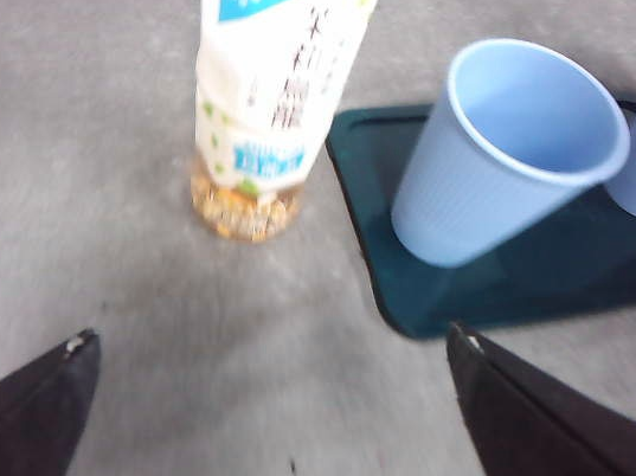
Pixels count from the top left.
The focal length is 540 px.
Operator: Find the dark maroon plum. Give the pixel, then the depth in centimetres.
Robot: I'd need a view that shows the dark maroon plum, and this one doesn't.
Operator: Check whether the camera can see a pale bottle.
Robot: Yes
